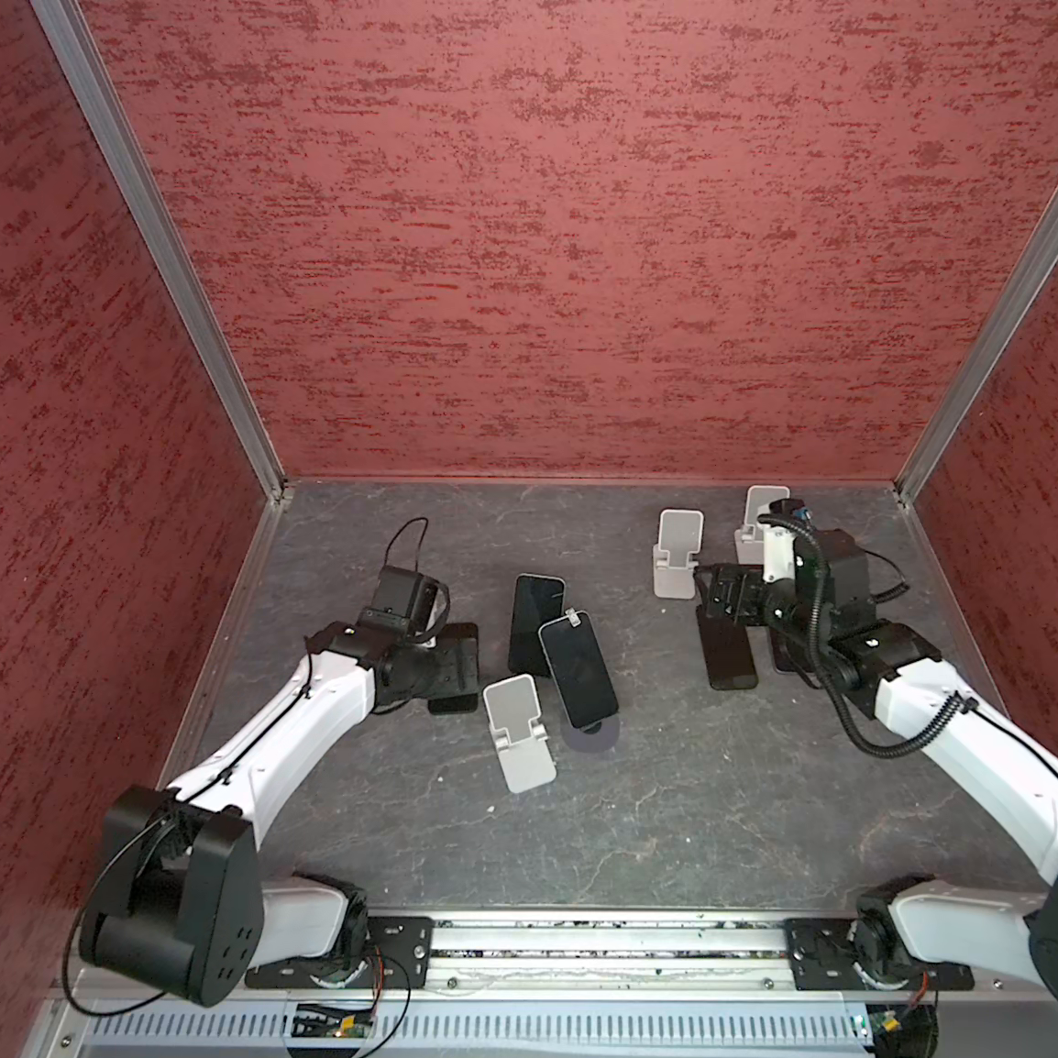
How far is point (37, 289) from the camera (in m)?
0.70
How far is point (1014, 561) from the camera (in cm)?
99.0
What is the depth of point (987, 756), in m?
0.49
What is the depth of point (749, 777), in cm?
89.1
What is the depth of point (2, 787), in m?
0.67
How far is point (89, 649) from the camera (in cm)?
78.2
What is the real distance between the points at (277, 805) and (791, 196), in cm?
89.9
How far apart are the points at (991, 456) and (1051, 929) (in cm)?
79.9
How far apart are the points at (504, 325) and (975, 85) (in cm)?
64.7
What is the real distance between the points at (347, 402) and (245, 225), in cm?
30.2
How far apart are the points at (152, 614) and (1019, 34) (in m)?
1.27
